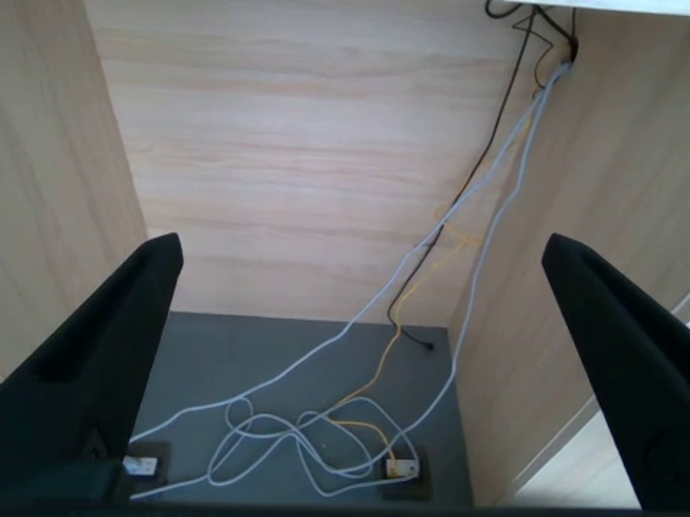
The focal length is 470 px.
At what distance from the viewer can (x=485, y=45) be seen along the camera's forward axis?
720mm

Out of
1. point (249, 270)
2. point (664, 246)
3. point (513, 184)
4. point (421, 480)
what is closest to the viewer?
point (664, 246)

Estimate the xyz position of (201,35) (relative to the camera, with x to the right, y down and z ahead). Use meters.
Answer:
(-0.209, -0.325, 0.714)

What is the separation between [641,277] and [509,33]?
0.392 m

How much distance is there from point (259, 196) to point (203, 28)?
303mm

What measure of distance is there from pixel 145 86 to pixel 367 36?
35.3 cm

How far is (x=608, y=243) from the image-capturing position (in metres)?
0.585

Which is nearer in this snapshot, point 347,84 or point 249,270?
point 347,84

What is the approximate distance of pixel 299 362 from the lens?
1.078 m

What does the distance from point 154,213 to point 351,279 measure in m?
0.426

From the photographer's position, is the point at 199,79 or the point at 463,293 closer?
the point at 199,79

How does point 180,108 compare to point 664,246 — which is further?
point 180,108

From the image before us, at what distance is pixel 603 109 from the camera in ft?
2.017

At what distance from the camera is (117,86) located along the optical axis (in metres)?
0.768

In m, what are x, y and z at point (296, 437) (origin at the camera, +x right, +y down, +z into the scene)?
(-0.097, 0.362, 0.974)

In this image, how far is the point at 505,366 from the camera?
83.4 centimetres

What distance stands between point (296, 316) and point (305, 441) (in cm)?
29.6

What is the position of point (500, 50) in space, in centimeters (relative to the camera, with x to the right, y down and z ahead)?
(22.7, -30.1, 72.4)

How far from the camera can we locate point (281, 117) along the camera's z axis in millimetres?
801

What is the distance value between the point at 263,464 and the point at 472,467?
0.407 m

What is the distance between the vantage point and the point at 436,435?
1.002 metres

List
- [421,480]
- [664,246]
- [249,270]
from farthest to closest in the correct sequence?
[249,270]
[421,480]
[664,246]

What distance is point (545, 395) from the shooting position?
70.1 centimetres
